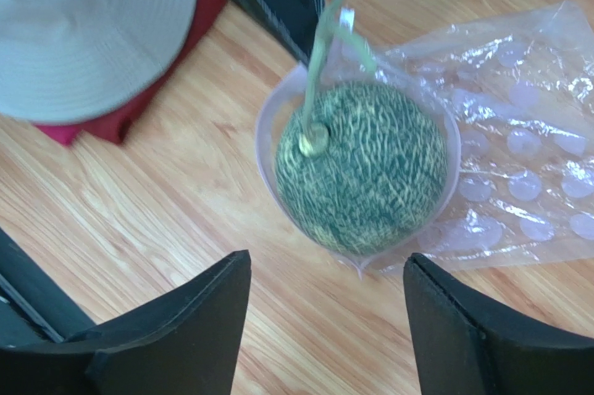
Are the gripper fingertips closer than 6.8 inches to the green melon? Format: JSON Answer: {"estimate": true}
